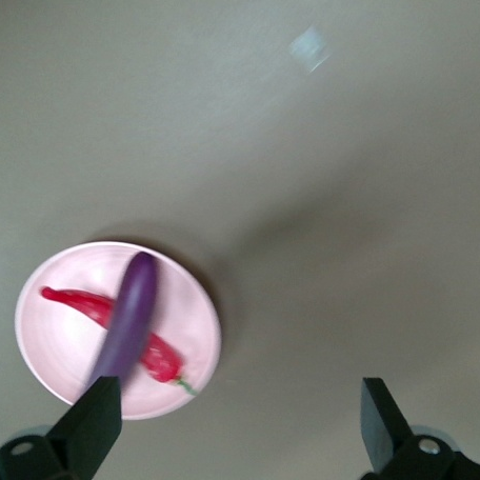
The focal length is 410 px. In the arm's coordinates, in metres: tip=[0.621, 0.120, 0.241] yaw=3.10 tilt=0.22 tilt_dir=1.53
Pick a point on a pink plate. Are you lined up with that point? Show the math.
Pink plate: pixel (58, 338)
Where the gripper would land: (257, 219)
Error right in the picture ≈ -0.214 m
Error up in the picture ≈ -0.123 m
Picture right, in the arm's axes = (cos(yaw), sin(yaw)) = (cos(3.10), sin(3.10)) = (-0.999, 0.042)
Picture up, in the arm's axes = (-sin(yaw), cos(yaw)) = (-0.042, -0.999)
Move = error right · picture right + error up · picture up = -0.214 · (-0.999, 0.042) + (-0.123) · (-0.042, -0.999) = (0.219, 0.114) m
Goal = tip + move = (0.621, 0.120) + (0.219, 0.114) = (0.840, 0.234) m
Distance to move = √(0.219² + 0.114²) = 0.247 m
Lined up (within 0.02 m)? 0.247 ≥ 0.02, so no
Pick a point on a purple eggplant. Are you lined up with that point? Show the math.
Purple eggplant: pixel (123, 345)
Where the gripper would land: (257, 219)
Error right in the picture ≈ -0.128 m
Error up in the picture ≈ -0.106 m
Picture right, in the arm's axes = (cos(yaw), sin(yaw)) = (cos(3.10), sin(3.10)) = (-0.999, 0.042)
Picture up, in the arm's axes = (-sin(yaw), cos(yaw)) = (-0.042, -0.999)
Move = error right · picture right + error up · picture up = -0.128 · (-0.999, 0.042) + (-0.106) · (-0.042, -0.999) = (0.132, 0.101) m
Goal = tip + move = (0.621, 0.120) + (0.132, 0.101) = (0.753, 0.221) m
Distance to move = √(0.132² + 0.101²) = 0.166 m
Lined up (within 0.02 m)? 0.166 ≥ 0.02, so no
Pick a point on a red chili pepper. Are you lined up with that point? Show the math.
Red chili pepper: pixel (161, 359)
Where the gripper would land: (257, 219)
Error right in the picture ≈ -0.105 m
Error up in the picture ≈ -0.146 m
Picture right, in the arm's axes = (cos(yaw), sin(yaw)) = (cos(3.10), sin(3.10)) = (-0.999, 0.042)
Picture up, in the arm's axes = (-sin(yaw), cos(yaw)) = (-0.042, -0.999)
Move = error right · picture right + error up · picture up = -0.105 · (-0.999, 0.042) + (-0.146) · (-0.042, -0.999) = (0.111, 0.141) m
Goal = tip + move = (0.621, 0.120) + (0.111, 0.141) = (0.732, 0.261) m
Distance to move = √(0.111² + 0.141²) = 0.179 m
Lined up (within 0.02 m)? 0.179 ≥ 0.02, so no
